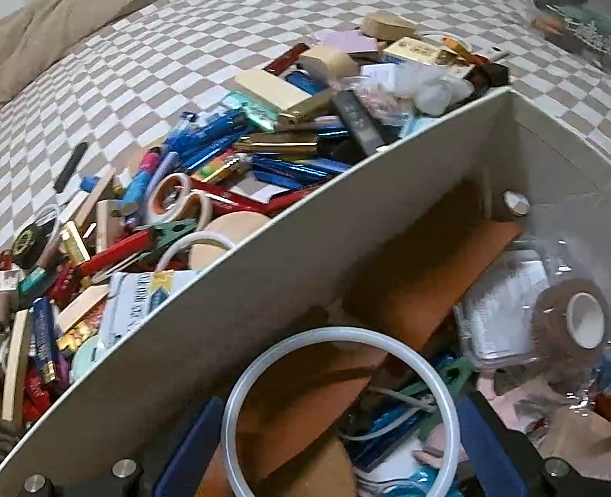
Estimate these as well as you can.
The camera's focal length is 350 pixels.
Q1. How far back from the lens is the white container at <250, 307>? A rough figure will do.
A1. 13 cm

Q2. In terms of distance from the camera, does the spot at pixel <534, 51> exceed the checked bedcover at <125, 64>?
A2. no

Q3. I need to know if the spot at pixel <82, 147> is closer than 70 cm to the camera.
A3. yes

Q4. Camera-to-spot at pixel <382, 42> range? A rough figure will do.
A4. 38 cm

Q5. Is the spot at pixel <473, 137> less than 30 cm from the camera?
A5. yes

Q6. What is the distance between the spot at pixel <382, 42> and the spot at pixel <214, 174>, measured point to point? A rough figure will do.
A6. 28 cm

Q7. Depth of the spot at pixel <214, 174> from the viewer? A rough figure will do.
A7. 28 cm

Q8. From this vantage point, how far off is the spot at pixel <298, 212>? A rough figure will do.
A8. 11 cm

